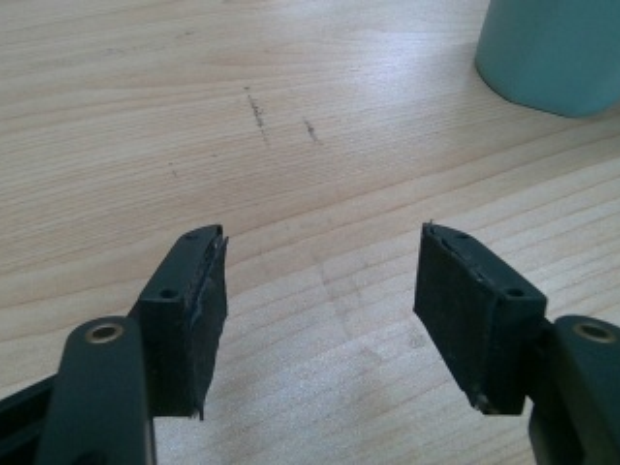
### The cup seen at 591,47 is it farther from camera than pixel 343,326? (yes/no)
yes

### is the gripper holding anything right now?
no, there's nothing between its fingers.

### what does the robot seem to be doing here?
it's hard to tell for sure, but the open gripper is over a wooden surface with a teal container nearby, so it may be about to pick something up.

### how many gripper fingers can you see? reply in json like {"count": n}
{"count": 2}

